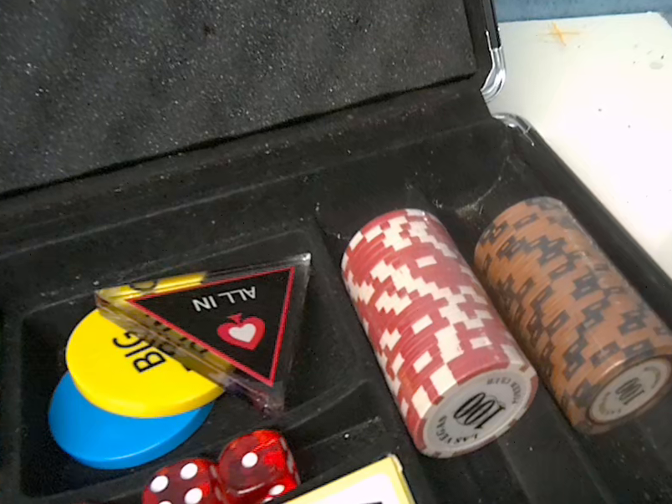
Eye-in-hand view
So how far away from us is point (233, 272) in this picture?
22.3 cm from the camera.
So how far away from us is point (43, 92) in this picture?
23.9 cm from the camera.
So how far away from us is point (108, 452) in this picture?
18.7 cm from the camera.
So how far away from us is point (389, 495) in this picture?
14.4 cm from the camera.
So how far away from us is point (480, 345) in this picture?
15.2 cm from the camera.
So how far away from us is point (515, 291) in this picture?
17.6 cm from the camera.
